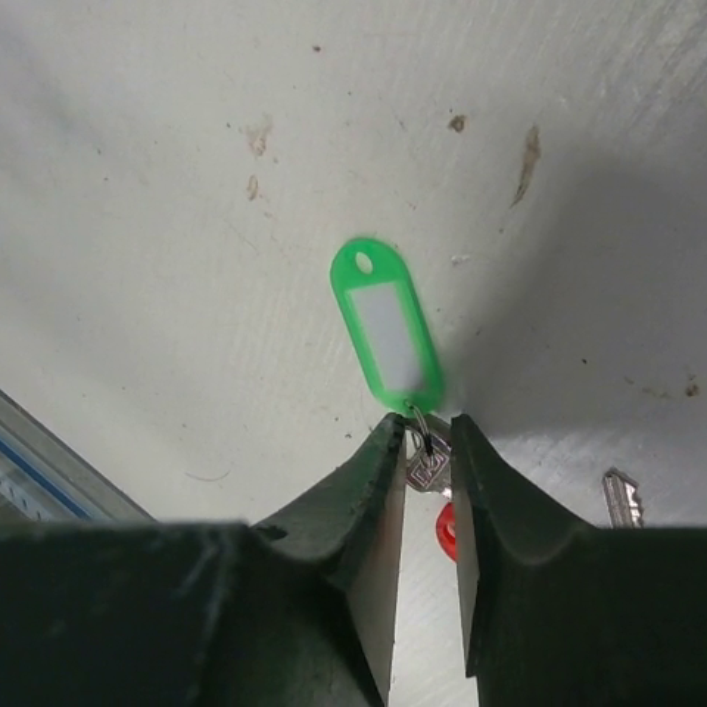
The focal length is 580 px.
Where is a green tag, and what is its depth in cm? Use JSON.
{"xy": [370, 280], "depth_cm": 14.2}
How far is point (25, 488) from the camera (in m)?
0.333
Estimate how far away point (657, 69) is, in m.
0.095
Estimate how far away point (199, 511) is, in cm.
24.2
